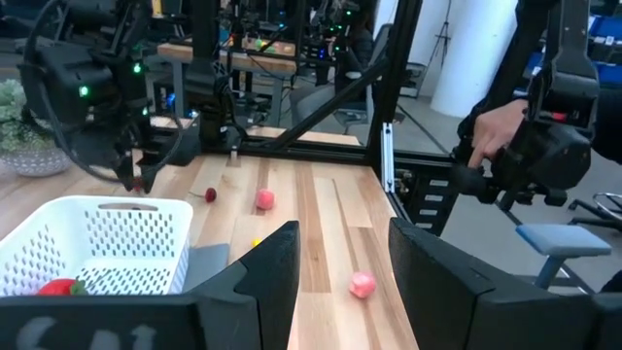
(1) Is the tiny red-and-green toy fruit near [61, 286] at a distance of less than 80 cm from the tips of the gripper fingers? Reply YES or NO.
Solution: YES
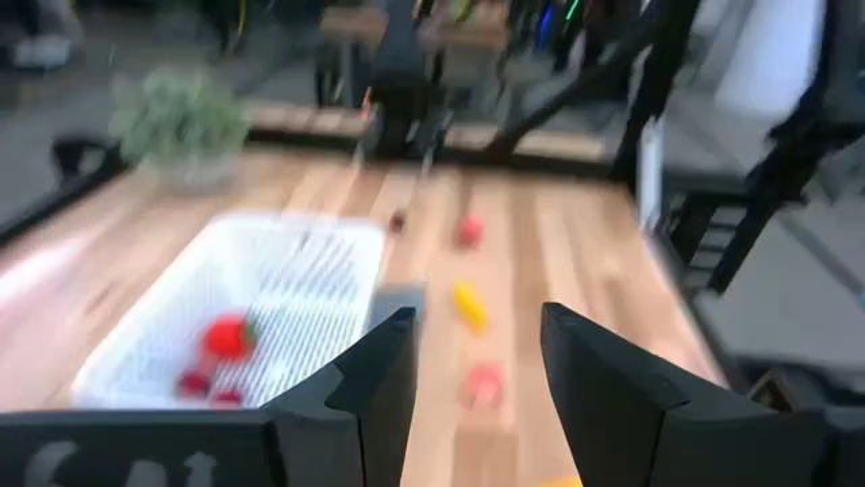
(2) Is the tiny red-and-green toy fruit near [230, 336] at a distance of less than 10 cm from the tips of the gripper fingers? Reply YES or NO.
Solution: NO
